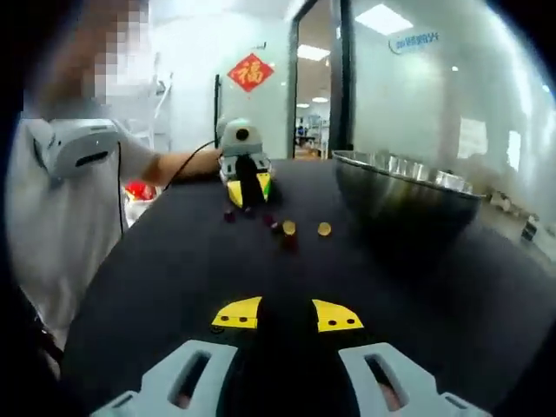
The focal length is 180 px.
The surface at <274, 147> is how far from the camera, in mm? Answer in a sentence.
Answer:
The camera depth at the surface at <274, 147> is 1787 millimetres.
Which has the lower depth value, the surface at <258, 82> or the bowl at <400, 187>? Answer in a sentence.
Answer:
Of the surface at <258, 82> and the bowl at <400, 187>, the camera is closer to the bowl at <400, 187>.
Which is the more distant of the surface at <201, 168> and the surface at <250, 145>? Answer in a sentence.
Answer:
Between the surface at <201, 168> and the surface at <250, 145>, the object deeper in the scene is the surface at <201, 168>.
